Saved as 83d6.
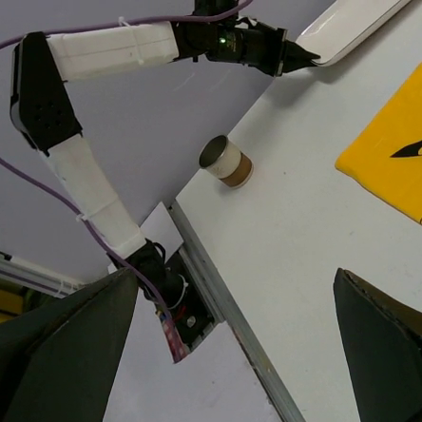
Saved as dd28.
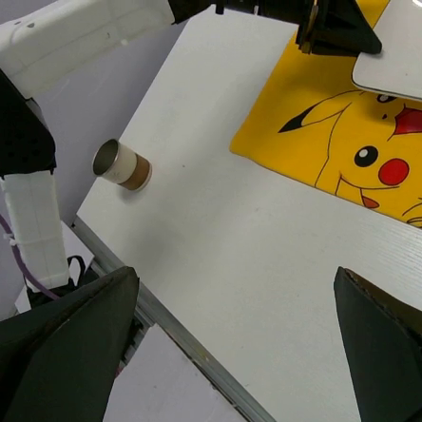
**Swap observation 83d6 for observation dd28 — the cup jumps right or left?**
left

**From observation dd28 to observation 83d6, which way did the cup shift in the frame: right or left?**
right

